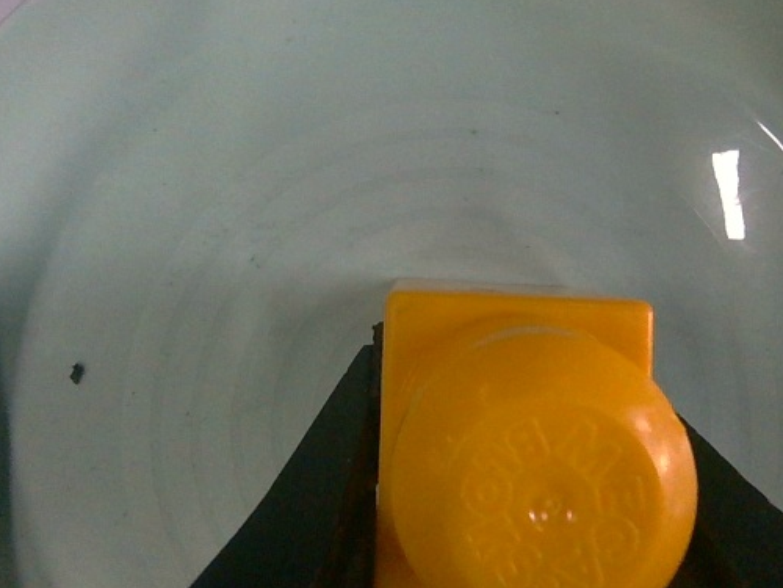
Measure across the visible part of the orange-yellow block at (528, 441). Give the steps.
Physical span ≈ 3.2 cm
Edges: (381, 437), (690, 446)
Span in the image = √((690 − 381)² + (446 − 437)²) = 309 px
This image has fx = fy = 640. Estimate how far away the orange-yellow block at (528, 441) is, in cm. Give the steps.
Distance = focal length × physical span / span in the image = 640 × 3.2 / 309 = 6.6 cm
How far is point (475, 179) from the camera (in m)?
0.112
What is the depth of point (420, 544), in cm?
6.3
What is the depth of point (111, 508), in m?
0.109
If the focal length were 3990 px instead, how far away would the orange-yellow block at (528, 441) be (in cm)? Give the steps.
Distance = focal length × physical span / span in the image = 3990 × 3.2 / 309 = 41.3 cm
